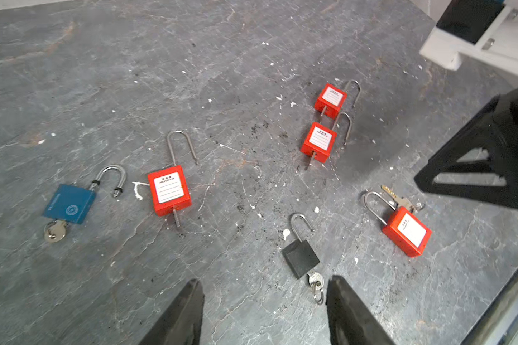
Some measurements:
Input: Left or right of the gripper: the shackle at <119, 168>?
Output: left
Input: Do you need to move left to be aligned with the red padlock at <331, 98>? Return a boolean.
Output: false
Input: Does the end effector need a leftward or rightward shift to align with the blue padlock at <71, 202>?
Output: left
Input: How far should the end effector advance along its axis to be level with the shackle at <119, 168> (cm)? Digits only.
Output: 20
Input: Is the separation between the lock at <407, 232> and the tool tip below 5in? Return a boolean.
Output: false
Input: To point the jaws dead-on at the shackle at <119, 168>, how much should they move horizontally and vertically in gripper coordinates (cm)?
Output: 17 left; 6 down
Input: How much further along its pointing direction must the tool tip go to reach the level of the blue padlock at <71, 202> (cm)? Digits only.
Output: 15
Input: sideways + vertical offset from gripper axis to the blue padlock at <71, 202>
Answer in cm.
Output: 21 left; 7 down
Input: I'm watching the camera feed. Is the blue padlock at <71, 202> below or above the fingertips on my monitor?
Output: above
